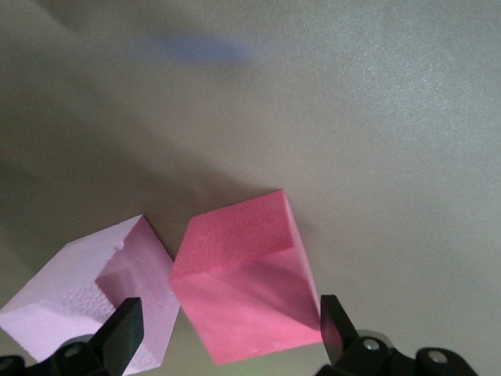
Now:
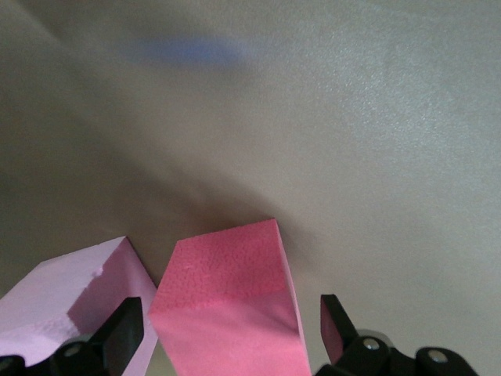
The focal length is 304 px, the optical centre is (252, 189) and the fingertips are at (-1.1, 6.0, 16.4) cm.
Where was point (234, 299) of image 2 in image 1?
[246, 261]
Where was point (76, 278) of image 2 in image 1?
[100, 253]
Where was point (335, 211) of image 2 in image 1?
[341, 179]
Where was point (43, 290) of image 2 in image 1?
[71, 265]
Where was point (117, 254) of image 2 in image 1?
[136, 230]
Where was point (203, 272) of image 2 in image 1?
[217, 242]
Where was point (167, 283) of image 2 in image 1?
[184, 253]
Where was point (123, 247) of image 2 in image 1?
[141, 225]
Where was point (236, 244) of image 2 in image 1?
[246, 215]
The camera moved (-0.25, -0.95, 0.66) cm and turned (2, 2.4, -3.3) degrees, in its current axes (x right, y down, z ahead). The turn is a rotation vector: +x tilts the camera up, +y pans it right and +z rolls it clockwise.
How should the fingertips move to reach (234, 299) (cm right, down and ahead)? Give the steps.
In image 1: (246, 261)
Lens distortion: small
Without the rotation = (246, 261) rotated by (-2, -2.4, 3.3) degrees = (229, 272)
Disparity in y = 272 − 299 = -27 px
Pixels from centre = 272 − 189 = 83 px
Depth = (focal length × move down − pixels from centre × move ahead) ÷ disparity = (304 × (-0.95) − 83 × 0.66) ÷ (-27) = (-288.8 − 54.78) ÷ (-27) = -343.58 ÷ (-27) = 12.7 cm
Right of the camera = (x − centre x) × depth ÷ focal length = (234 − 252) × 12.7 ÷ 304 = -0.8 cm
Down from the camera = (y − centre y) × depth ÷ focal length = (299 − 189) × 12.7 ÷ 304 = 4.6 cm
From the fingertips = (right, down, depth) − fingertips = (-0.8, 4.6, 12.7) − (-1.1, 6.0, 16.4) = (0.3, -1.4, -3.7) cm
Between the fingers? maybe
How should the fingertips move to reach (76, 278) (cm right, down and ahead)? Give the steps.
In image 1: (100, 253)
Lens distortion: small
Without the rotation = (100, 253) rotated by (-2, -2.4, 3.3) degrees = (79, 256)
Disparity in y = 256 − 278 = -22 px
Pixels from centre = 256 − 189 = 67 px
Depth = (focal length × move down − pixels from centre × move ahead) ÷ disparity = (304 × (-0.95) − 67 × 0.66) ÷ (-22) = (-288.8 − 44.22) ÷ (-22) = -333.02 ÷ (-22) = 15.1 cm
Right of the camera = (x − centre x) × depth ÷ focal length = (76 − 252) × 15.1 ÷ 304 = -8.7 cm
Down from the camera = (y − centre y) × depth ÷ focal length = (278 − 189) × 15.1 ÷ 304 = 4.4 cm
From the fingertips = (right, down, depth) − fingertips = (-8.7, 4.4, 15.1) − (-1.1, 6.0, 16.4) = (-7.6, -1.6, -1.3) cm
Between the fingers? no
